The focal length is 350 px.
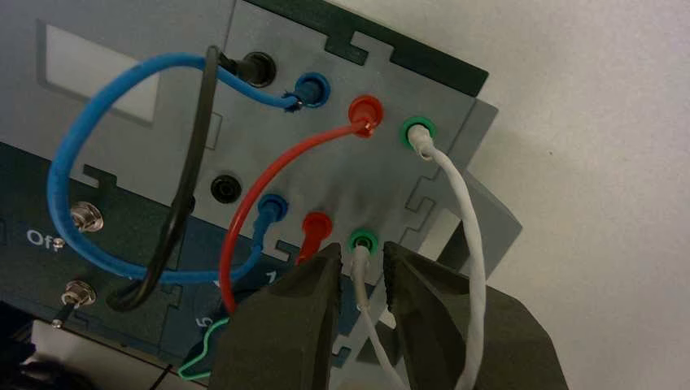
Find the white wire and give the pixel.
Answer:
[475, 244]

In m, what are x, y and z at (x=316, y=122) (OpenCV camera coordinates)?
(-0.011, -0.028, 0.132)

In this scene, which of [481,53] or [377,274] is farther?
[481,53]

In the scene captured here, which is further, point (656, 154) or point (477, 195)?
point (656, 154)

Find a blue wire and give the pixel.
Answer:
(65, 162)

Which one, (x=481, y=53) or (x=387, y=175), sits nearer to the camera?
(x=387, y=175)

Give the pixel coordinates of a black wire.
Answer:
[191, 162]

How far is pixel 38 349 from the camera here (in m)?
0.387

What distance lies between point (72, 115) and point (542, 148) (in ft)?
0.796

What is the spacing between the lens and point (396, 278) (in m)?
0.102

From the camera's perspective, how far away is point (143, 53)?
0.426 ft

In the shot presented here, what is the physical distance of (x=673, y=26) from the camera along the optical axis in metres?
0.178

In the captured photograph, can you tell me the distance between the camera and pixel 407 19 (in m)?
0.188

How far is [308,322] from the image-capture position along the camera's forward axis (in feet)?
0.212

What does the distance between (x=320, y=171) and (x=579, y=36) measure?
161 millimetres

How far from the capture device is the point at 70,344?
0.379 metres

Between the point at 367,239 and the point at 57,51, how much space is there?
0.466ft

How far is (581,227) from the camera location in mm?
227

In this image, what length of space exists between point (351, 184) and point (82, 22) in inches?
4.63

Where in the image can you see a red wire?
(245, 204)

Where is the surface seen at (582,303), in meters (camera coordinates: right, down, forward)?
(0.174, 0.078, 0.250)
